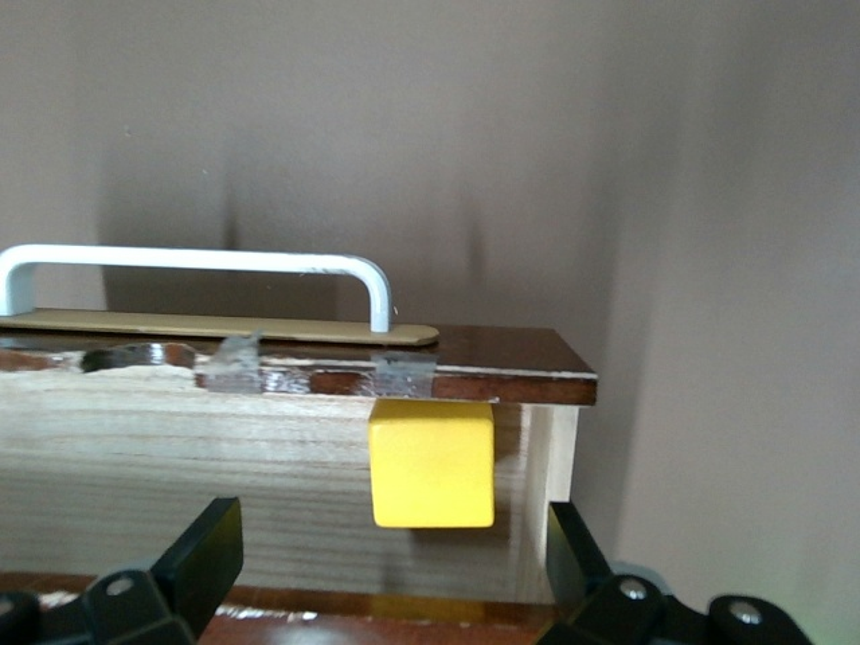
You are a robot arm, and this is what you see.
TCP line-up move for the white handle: left by 16.1cm / up by 8.0cm
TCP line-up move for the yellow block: right by 1.1cm / up by 0.7cm
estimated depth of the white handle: 21.5cm
